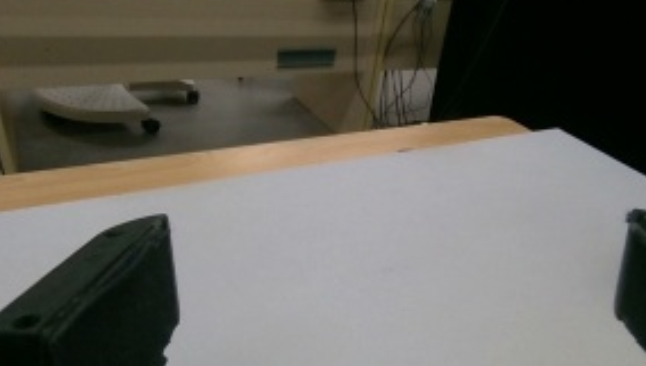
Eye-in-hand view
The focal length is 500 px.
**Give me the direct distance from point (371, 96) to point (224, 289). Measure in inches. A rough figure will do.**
Estimated: 59 in.

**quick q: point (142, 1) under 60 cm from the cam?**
no

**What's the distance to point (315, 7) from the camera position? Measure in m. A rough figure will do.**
Somewhere near 1.54 m.

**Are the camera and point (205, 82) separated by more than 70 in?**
yes

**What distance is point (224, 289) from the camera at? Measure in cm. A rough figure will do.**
35 cm from the camera.

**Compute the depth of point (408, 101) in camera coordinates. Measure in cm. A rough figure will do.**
About 193 cm from the camera.

